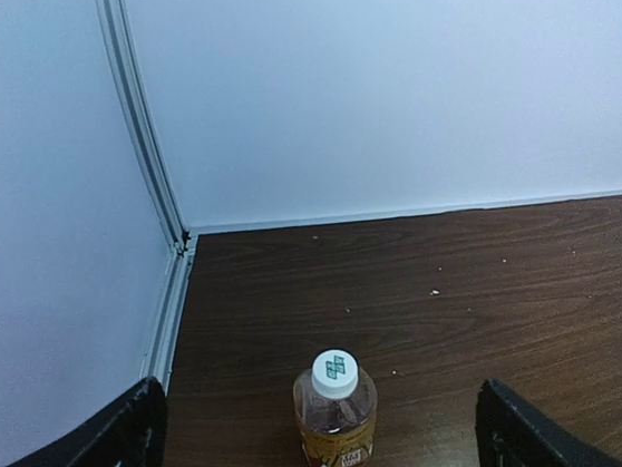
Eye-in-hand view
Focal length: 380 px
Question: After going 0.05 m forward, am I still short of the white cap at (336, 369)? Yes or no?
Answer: yes

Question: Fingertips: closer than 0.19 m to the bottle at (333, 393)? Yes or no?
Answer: yes

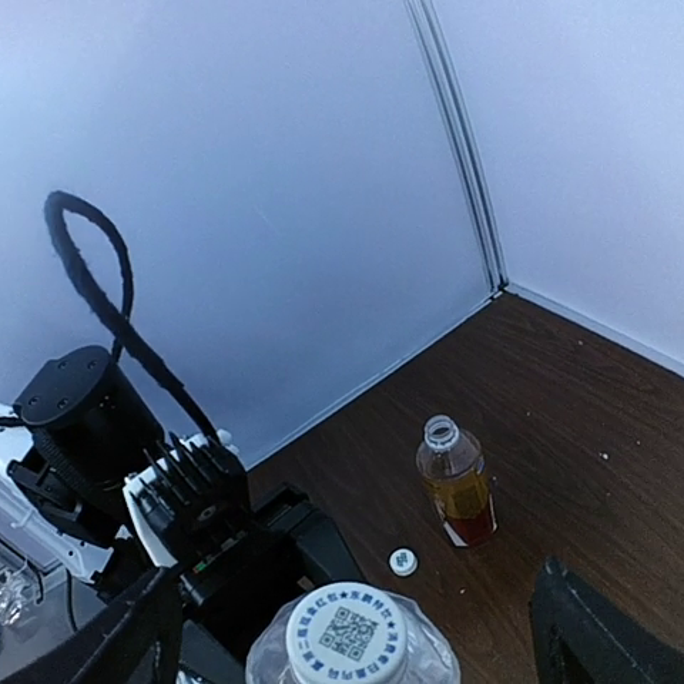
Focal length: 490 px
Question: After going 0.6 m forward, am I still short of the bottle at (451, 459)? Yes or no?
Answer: no

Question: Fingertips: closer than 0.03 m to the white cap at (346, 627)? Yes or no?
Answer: yes

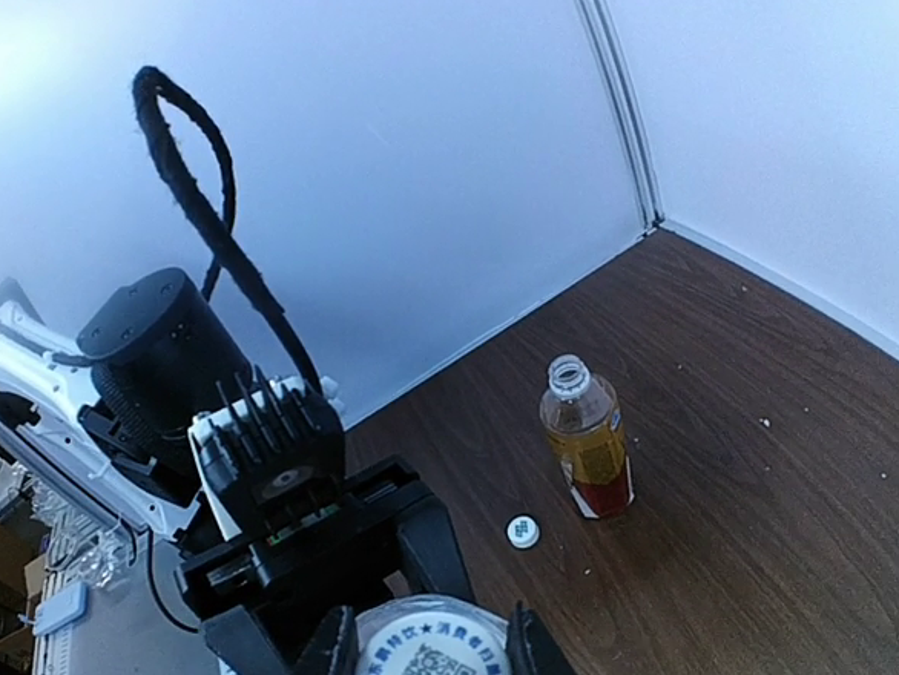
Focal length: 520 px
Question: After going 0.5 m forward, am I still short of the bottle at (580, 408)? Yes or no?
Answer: no

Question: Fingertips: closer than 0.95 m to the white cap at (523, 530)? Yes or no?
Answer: yes

